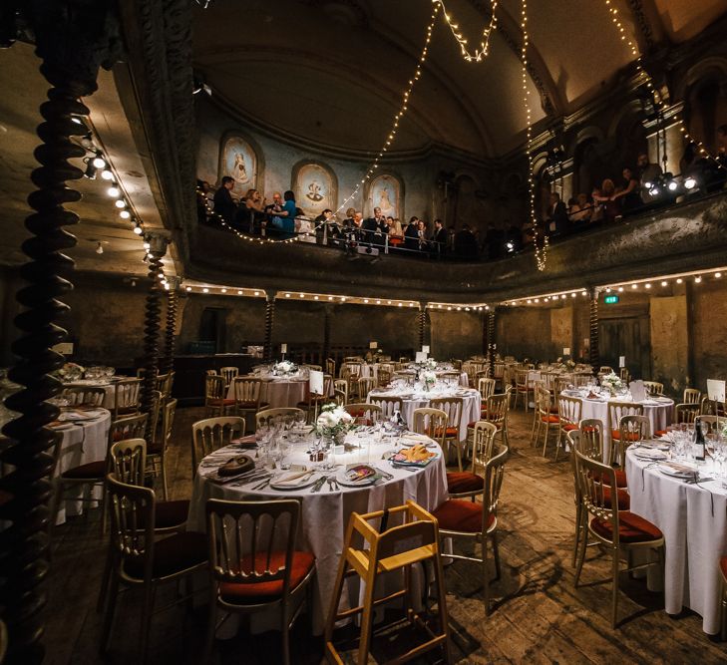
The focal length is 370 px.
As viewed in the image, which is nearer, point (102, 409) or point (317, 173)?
point (102, 409)

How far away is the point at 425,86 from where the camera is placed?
49.9ft

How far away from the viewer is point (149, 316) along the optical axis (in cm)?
611

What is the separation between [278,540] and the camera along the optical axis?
2.24 metres

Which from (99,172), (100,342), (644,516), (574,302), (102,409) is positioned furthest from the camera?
(574,302)

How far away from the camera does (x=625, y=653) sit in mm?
2188

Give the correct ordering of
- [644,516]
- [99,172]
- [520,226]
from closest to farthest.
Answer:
[644,516] < [99,172] < [520,226]

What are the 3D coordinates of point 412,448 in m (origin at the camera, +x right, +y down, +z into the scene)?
(0.39, 0.93, 2.98)

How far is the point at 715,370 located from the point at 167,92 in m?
12.6

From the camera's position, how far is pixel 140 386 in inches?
264

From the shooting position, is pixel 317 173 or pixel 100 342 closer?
pixel 100 342

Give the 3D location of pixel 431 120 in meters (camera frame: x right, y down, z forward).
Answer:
(2.85, -8.93, 15.59)

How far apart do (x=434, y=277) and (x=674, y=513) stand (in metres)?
11.2

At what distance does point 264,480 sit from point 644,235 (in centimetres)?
977

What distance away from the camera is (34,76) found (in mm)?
2451

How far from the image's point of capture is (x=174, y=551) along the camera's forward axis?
86.2 inches

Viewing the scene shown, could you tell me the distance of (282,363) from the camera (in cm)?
856

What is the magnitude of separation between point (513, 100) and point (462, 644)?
17.4 metres

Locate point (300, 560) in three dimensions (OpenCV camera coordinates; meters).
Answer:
(-0.37, 1.33, 2.15)

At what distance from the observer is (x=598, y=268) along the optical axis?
31.1 ft

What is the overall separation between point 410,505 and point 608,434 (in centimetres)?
476

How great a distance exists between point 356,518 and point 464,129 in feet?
58.6

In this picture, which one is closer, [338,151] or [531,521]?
[531,521]
